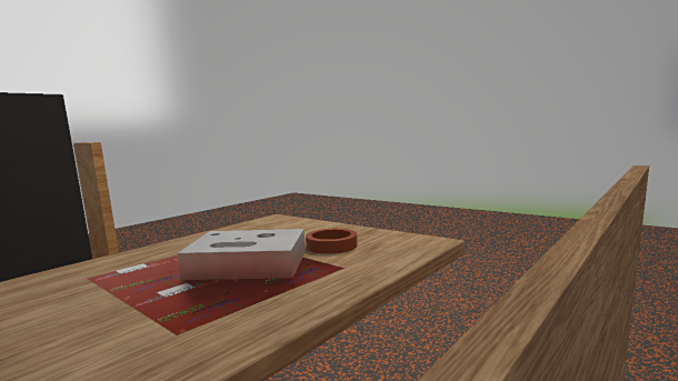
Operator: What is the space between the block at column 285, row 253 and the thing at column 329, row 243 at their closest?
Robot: 9 mm
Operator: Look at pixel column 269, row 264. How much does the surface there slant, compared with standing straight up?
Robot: 0°
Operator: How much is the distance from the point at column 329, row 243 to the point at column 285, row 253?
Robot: 137 mm
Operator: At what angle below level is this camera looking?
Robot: 8°
